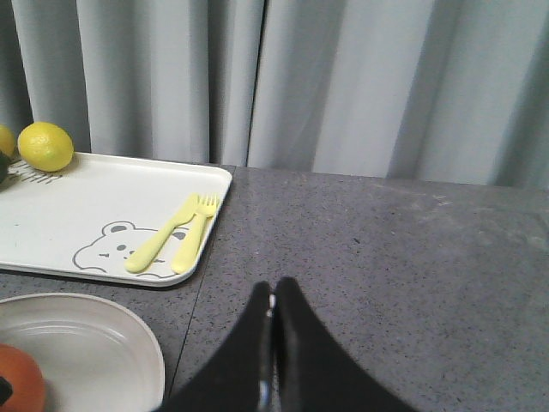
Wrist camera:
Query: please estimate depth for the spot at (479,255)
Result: 49.9 cm
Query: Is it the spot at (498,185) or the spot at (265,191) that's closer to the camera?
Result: the spot at (265,191)
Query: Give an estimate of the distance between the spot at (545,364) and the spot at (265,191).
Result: 37.2 cm
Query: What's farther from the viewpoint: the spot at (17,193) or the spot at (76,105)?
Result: the spot at (76,105)
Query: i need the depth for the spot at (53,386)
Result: 30.6 cm
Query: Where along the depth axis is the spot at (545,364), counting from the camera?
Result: 36.0 cm
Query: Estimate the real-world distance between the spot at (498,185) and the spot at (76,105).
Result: 69.8 cm
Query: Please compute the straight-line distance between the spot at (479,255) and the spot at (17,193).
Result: 57.0 cm
